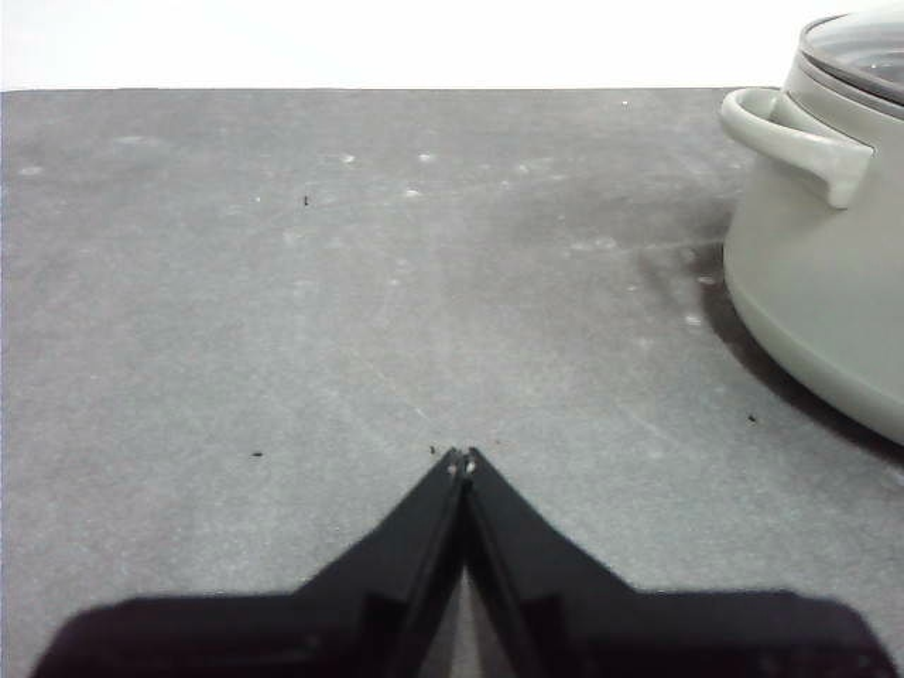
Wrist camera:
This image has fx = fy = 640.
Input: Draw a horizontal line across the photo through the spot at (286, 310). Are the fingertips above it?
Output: No.
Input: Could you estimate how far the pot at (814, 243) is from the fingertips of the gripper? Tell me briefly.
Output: 20.4 cm.
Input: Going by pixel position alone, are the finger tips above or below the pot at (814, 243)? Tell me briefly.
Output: The finger tips appear below the pot at (814, 243) in the 2D image.
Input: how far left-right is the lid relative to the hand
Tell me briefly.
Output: Roughly 20.1 cm to the right.
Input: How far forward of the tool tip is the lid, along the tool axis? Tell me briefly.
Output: Approx. 24.3 cm.
